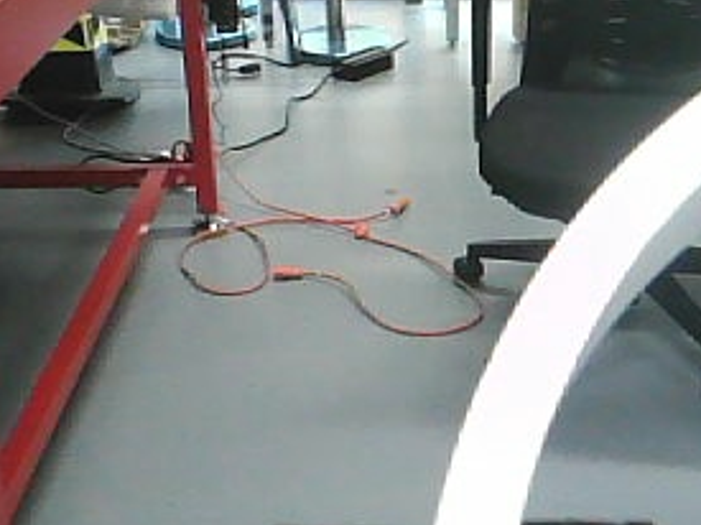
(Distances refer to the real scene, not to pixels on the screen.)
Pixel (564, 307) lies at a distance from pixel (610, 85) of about 220 cm.
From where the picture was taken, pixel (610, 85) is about 223 cm away.
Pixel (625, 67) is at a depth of 225 cm.
